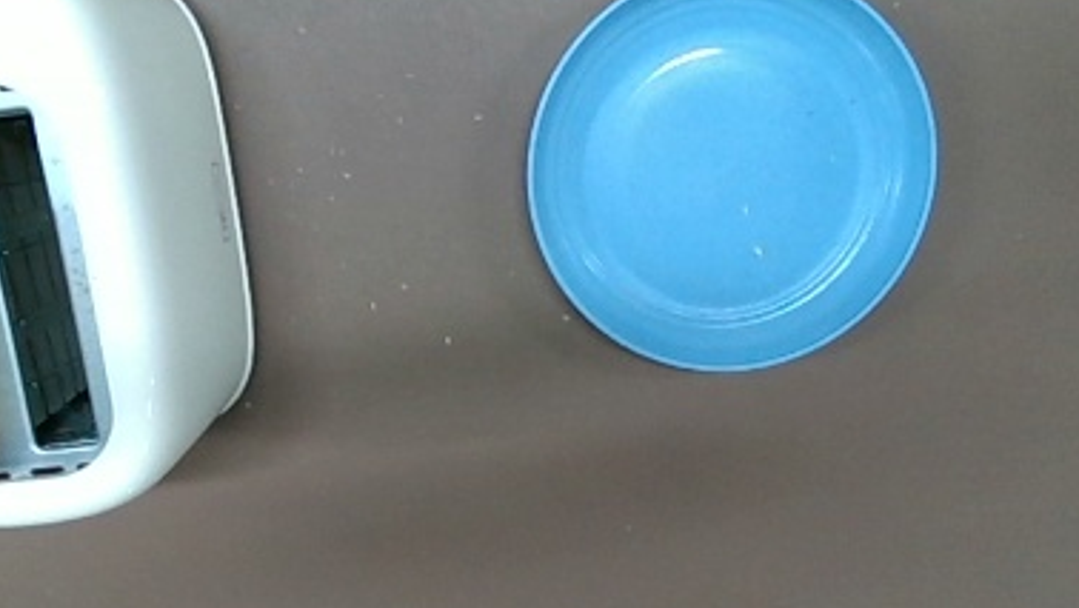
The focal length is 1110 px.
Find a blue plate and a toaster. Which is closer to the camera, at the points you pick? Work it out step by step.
Blue plate: at (729, 172), depth ≈ 55.5 cm
Toaster: at (44, 78), depth ≈ 39.9 cm
Compare the depths: 39.9 < 55.5
Answer: toaster
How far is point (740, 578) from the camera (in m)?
0.610
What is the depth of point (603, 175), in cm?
55.5
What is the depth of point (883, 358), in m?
0.581
